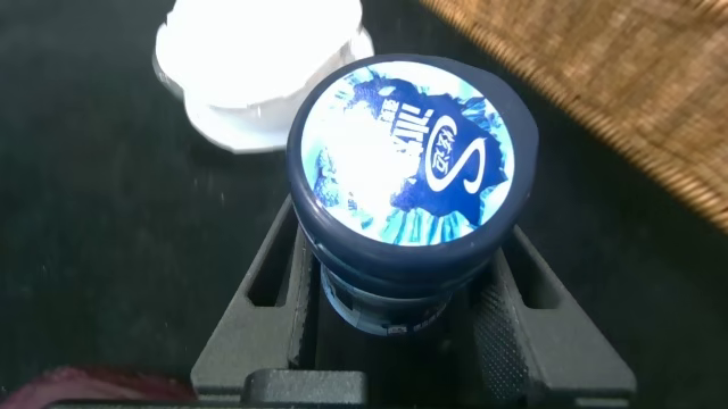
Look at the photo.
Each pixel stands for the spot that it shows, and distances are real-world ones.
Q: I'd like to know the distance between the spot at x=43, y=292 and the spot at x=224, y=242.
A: approximately 8.2 cm
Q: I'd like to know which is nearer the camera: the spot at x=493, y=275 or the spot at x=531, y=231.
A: the spot at x=493, y=275
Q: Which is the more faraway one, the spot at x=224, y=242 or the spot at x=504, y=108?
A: the spot at x=224, y=242
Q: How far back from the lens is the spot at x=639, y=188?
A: approximately 14.1 cm
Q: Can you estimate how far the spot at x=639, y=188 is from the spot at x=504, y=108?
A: approximately 10.9 cm
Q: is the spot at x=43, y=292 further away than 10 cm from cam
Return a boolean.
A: true
